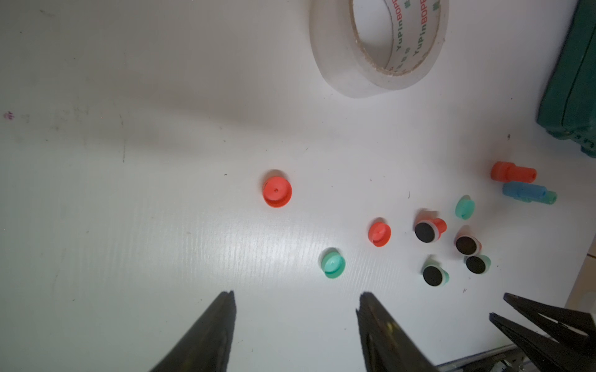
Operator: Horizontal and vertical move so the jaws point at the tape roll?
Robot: Right 4.0 cm, up 8.9 cm.
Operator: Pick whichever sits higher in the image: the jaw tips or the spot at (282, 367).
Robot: The jaw tips.
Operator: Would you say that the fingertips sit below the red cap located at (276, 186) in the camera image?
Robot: Yes.
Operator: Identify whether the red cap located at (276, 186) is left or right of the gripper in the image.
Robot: Left.
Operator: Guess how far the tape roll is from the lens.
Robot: Around 15.3 cm.
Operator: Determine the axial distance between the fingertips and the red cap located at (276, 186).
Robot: Around 10.4 cm.
